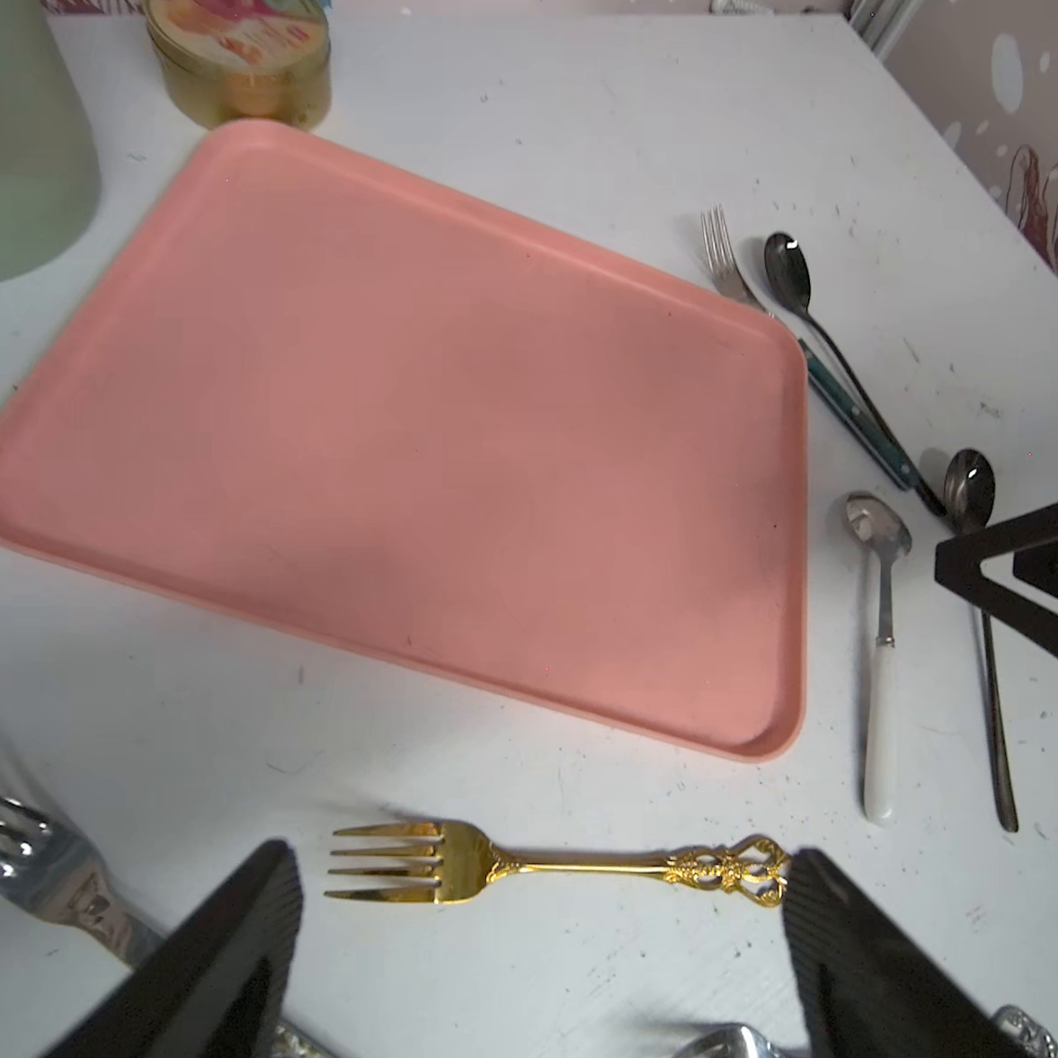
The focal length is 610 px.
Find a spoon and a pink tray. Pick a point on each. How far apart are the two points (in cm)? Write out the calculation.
Spoon: at (877, 526), depth ≈ 36.9 cm
Pink tray: at (374, 421), depth ≈ 30.9 cm
Offset in the image plane ≈ 29.4 cm
Depth offset = 36.9 - 30.9 = 6.0 cm
Distance = √(offset in the image plane² + depth offset²) = √(29.4² + 6.0²) = 30.0 cm
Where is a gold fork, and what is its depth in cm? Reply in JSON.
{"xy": [458, 863], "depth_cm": 24.1}
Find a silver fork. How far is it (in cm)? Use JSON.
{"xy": [39, 856], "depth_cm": 21.0}
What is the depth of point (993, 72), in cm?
58.5
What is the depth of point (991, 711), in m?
0.337
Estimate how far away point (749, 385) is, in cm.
38.6
